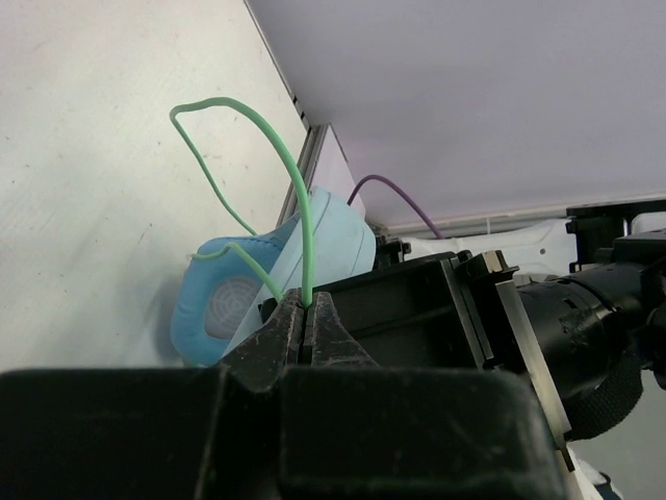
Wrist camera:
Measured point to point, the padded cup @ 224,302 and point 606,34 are five hundred eighty-six millimetres apart.
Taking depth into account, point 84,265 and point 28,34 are one hundred forty-nine millimetres apart.
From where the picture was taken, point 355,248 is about two hundred thirteen millimetres away.
